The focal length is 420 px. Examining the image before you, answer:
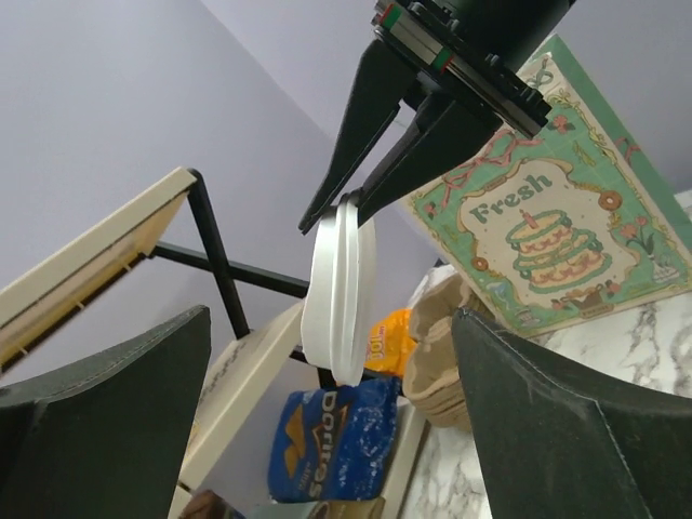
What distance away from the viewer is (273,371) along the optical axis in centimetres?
43.6

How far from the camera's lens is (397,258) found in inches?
36.65

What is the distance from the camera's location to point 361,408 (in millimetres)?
523

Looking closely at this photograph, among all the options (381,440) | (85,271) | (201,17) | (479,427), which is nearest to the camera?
(479,427)

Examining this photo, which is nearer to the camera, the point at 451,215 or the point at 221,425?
the point at 221,425

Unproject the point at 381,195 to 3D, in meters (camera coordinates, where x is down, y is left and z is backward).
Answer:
(-0.029, -0.013, -0.175)

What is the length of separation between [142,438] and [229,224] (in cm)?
70.2

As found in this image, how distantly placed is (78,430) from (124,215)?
37.6 centimetres

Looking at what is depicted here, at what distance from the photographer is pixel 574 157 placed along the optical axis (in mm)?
388

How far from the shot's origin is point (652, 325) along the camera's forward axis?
0.410m

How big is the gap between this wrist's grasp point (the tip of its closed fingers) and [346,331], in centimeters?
2.8

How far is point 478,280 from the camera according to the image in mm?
511

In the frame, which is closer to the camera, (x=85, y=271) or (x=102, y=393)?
(x=102, y=393)

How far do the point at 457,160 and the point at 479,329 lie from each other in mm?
76

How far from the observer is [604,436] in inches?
2.41

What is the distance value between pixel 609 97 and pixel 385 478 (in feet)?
1.785

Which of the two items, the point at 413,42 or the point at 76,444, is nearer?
the point at 76,444

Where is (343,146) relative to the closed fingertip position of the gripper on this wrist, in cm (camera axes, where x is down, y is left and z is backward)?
(-6.6, -0.4, -1.9)

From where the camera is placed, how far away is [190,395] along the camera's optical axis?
129 mm

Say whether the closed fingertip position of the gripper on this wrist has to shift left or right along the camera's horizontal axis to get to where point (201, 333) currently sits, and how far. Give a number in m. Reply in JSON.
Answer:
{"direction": "left", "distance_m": 0.042}

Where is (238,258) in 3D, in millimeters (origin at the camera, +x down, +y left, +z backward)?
(-10, 201, -769)

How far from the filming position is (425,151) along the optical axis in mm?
168

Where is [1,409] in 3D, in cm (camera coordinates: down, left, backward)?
(2.2, 5.2, -6.3)

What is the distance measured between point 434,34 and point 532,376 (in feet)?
0.412

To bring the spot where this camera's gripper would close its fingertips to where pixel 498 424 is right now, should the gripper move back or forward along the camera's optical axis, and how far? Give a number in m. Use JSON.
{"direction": "back", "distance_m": 0.044}

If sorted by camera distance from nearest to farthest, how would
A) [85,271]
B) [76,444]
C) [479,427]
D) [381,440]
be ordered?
[76,444] → [479,427] → [85,271] → [381,440]

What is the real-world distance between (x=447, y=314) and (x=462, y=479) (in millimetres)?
223
